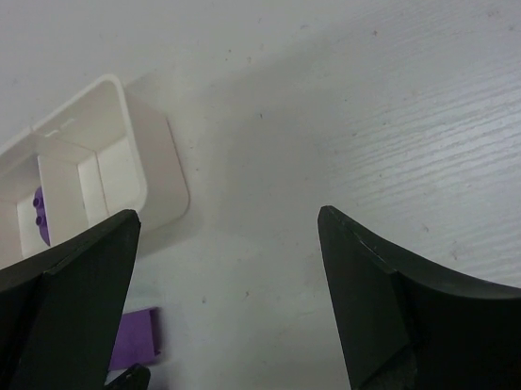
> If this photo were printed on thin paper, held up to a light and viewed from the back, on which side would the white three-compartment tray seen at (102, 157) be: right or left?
Right.
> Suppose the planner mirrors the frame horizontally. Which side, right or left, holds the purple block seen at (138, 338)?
Right.
